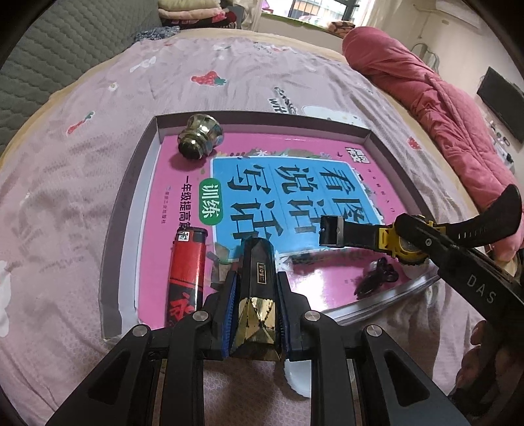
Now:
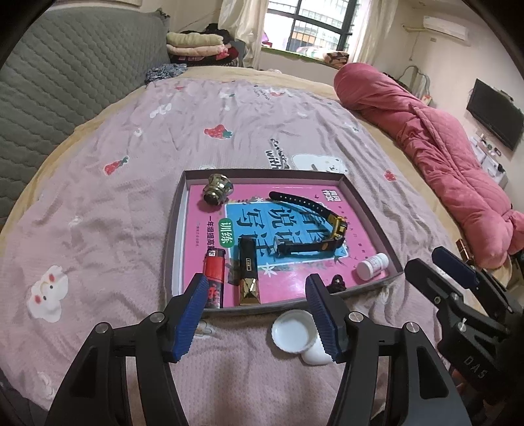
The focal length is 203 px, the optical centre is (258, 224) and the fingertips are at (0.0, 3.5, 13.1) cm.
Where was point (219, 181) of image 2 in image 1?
[202, 123]
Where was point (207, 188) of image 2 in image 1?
[183, 134]
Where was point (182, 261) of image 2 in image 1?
[140, 249]
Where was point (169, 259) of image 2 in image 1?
[113, 247]
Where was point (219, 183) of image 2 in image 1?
[202, 126]
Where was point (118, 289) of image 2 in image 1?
[54, 296]
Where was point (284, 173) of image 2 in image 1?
[295, 119]
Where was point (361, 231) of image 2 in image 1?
[398, 205]
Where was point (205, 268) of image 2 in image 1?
[172, 263]
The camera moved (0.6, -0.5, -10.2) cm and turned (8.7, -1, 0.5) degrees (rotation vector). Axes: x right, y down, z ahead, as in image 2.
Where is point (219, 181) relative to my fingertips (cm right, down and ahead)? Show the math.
Match in image 1: (202, 123)
Lens distortion: too large to triangulate
Depth by eye: about 28.6 cm
Right of the camera: about -5.7 cm
Down from the camera: about -6.3 cm
From the fingertips = (right, down, depth) - fingertips = (-5.7, -6.3, 28.6) - (0.0, 3.5, 13.1) = (-5.7, -9.8, 15.5) cm
If I closed now, would that point be between the fingertips? no
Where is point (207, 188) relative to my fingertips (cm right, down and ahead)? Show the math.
Match in image 1: (183, 134)
Lens distortion: too large to triangulate
Depth by eye: about 28.5 cm
Right of the camera: about -7.5 cm
Down from the camera: about -5.3 cm
From the fingertips = (right, down, depth) - fingertips = (-7.5, -5.3, 28.5) - (0.0, 3.5, 13.1) = (-7.5, -8.8, 15.4) cm
If I closed now, would that point be between the fingertips? no
